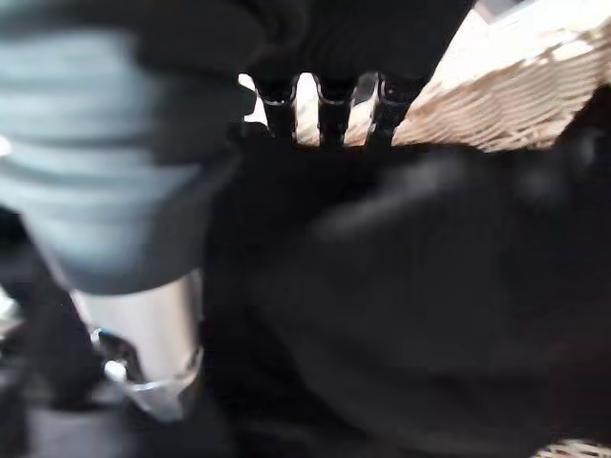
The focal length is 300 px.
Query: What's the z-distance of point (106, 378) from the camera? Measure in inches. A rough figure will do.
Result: Roughly 4 in.
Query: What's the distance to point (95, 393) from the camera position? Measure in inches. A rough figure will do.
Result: Estimated at 4 in.
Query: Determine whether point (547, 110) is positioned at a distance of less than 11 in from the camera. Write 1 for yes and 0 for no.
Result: 1
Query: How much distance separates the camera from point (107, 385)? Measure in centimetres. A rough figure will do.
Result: About 10 cm from the camera.
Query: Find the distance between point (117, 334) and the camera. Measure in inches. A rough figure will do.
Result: The camera is 3 in from point (117, 334).
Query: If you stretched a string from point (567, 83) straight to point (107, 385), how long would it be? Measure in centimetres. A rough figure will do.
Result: Best guess: 22 cm.
